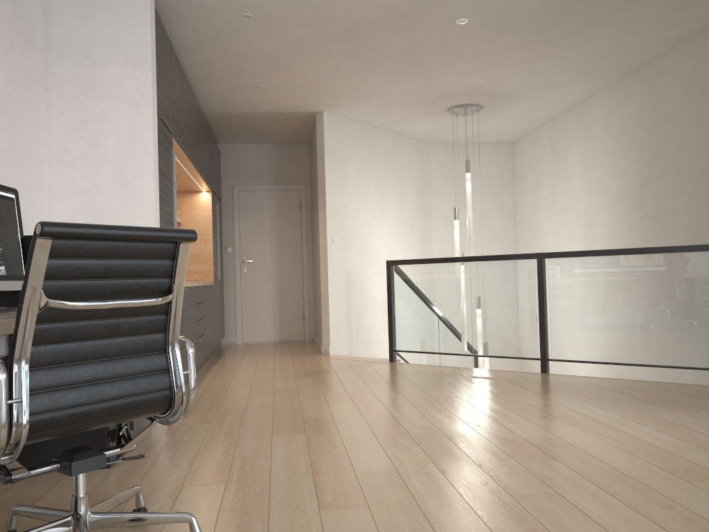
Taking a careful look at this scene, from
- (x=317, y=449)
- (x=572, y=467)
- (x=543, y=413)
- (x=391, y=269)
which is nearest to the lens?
(x=572, y=467)

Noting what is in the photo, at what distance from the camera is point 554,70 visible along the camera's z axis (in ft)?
18.6

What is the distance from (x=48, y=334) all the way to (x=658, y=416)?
321 centimetres

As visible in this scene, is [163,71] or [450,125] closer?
[163,71]

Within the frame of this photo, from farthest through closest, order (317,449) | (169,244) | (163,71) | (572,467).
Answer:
(163,71) > (317,449) > (572,467) > (169,244)

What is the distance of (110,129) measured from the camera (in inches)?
144

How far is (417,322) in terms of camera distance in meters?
5.88

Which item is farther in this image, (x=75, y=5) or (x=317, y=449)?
(x=75, y=5)

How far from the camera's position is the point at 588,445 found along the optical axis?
2948mm

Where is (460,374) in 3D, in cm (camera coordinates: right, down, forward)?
(89, 91, 517)

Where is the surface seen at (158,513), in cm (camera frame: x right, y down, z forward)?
(-58, 73, 182)

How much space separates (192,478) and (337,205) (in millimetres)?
4651

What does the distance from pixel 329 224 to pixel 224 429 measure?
3.65 m

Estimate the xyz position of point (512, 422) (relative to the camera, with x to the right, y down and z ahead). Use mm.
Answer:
(884, 876, 3431)

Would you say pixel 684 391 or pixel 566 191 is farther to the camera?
pixel 566 191

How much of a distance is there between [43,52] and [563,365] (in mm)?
6248

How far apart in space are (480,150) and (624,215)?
3.07m

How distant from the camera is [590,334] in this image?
4.88 m

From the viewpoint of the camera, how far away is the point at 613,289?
15.7ft

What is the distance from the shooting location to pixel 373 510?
2202 millimetres

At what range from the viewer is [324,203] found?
22.4ft

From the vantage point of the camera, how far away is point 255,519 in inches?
84.7

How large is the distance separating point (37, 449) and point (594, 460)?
248 cm
